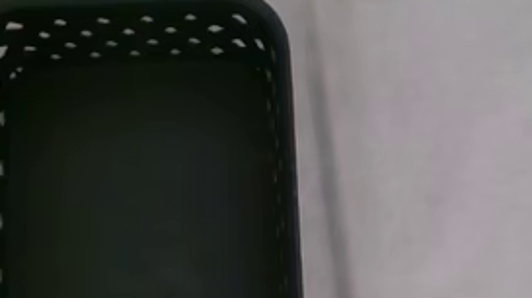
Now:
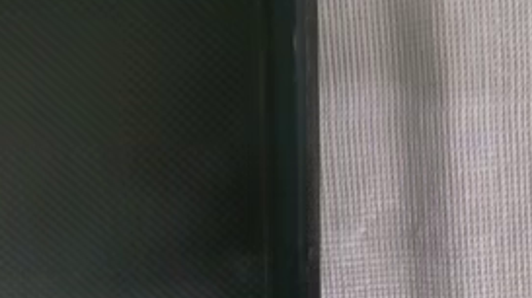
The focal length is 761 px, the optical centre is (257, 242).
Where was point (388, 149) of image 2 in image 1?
[314, 162]
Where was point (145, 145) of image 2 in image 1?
[224, 162]
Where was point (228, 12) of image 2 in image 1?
[255, 116]
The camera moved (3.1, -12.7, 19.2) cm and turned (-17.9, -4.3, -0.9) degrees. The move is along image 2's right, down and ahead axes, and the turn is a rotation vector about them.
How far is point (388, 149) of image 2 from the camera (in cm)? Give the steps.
Match in image 1: (314, 162)
Lens distortion: small
Without the rotation = (314, 162) rotated by (17.9, 4.3, 0.9) degrees = (383, -96)
Parallax in y = -96 − 149 = -245 px
Pixels from centre = -96 − 242 = -338 px
Depth = (focal length × move down − pixels from centre × move ahead) ÷ parallax = (761 × (-12.7) − (-338) × 19.2) ÷ (-245) = (-9664.7 − (-6489.6)) ÷ (-245) = -3175.1 ÷ (-245) = 13.0 cm
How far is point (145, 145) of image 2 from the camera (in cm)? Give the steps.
Match in image 1: (224, 162)
Lens distortion: small
Without the rotation = (224, 162) rotated by (17.9, 4.3, 0.9) degrees = (285, -95)
Parallax in y = -95 − 145 = -240 px
Pixels from centre = -95 − 242 = -337 px
Depth = (focal length × move down − pixels from centre × move ahead) ÷ parallax = (761 × (-12.7) − (-337) × 19.2) ÷ (-240) = (-9664.7 − (-6470.4)) ÷ (-240) = -3194.3 ÷ (-240) = 13.3 cm
